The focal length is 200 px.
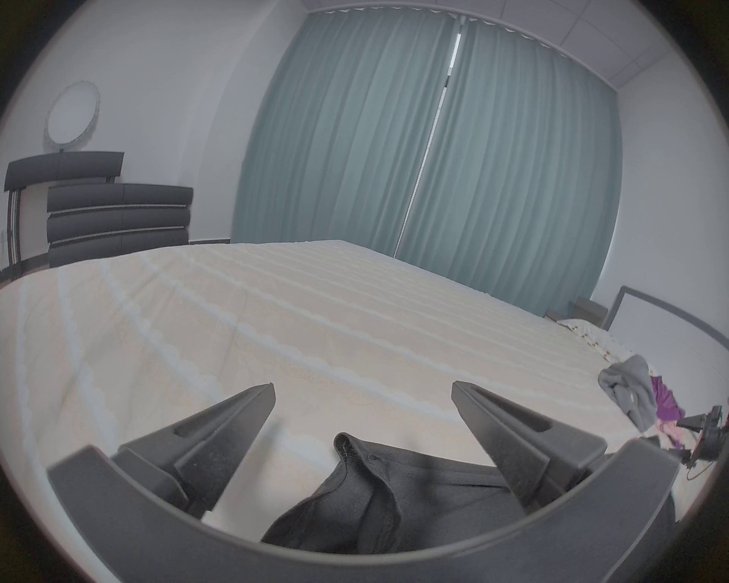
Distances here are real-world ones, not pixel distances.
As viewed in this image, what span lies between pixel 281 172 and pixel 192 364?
1841 mm

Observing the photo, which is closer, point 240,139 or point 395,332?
point 395,332

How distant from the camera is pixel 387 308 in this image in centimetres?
36.1

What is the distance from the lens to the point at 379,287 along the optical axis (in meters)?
0.474

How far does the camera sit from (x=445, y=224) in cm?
125.8

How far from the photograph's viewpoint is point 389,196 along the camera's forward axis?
1310mm

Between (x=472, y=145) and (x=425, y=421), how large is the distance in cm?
159.6

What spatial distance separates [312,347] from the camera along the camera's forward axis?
0.200m

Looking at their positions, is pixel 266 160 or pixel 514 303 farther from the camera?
pixel 266 160

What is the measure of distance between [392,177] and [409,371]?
1.402 metres

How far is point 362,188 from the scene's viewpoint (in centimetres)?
134.8

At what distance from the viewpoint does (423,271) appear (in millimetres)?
975

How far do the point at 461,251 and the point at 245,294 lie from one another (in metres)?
1.357

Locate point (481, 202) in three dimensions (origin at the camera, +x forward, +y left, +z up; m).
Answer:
(1.149, -0.804, 0.612)

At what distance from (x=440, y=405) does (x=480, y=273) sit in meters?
1.361

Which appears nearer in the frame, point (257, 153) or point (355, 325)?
point (355, 325)

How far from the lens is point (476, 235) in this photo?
1.219 metres

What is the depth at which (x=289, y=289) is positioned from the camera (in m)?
0.317

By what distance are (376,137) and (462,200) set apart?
0.769 meters

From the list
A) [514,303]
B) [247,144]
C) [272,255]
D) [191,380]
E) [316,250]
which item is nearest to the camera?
[191,380]

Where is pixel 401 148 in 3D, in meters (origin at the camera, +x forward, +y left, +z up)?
(1.192, -0.271, 1.016)

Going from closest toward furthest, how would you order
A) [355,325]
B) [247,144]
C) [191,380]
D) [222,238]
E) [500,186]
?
[191,380], [355,325], [500,186], [247,144], [222,238]

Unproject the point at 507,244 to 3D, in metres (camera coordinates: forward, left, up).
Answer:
(1.173, -1.004, 0.331)
